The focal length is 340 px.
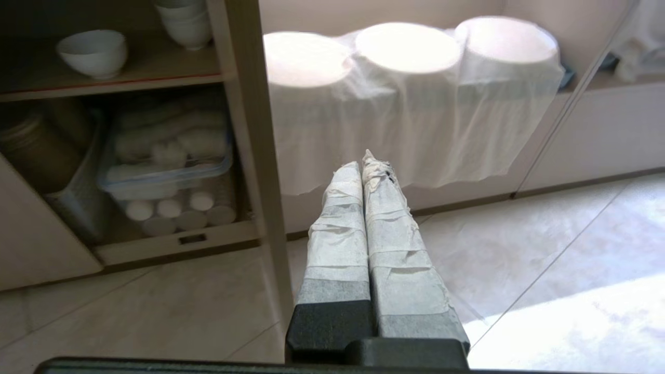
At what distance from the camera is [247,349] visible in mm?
796

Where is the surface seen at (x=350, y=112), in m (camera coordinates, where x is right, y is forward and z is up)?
(0.033, 0.728, 0.166)

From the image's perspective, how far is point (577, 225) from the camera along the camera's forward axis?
3.660ft

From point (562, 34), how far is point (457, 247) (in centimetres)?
64.6

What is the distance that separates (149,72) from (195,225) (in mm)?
412

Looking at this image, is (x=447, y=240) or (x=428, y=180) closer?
(x=428, y=180)

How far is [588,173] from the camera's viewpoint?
117.9cm

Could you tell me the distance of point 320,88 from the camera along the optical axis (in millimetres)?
697

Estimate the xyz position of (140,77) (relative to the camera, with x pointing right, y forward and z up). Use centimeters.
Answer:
(-40.3, 68.3, 23.1)

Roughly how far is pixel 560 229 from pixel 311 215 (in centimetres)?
82.5

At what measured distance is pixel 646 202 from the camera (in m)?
1.199

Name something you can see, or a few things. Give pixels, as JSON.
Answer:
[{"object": "bowl", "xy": [93, 51]}]

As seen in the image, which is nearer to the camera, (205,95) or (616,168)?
(205,95)

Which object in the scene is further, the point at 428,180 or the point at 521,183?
the point at 521,183

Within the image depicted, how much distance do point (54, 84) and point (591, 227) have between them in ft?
4.991

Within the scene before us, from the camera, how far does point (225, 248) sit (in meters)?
0.995

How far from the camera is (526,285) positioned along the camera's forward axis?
95.0 centimetres

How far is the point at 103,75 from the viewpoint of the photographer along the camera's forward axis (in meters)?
0.665
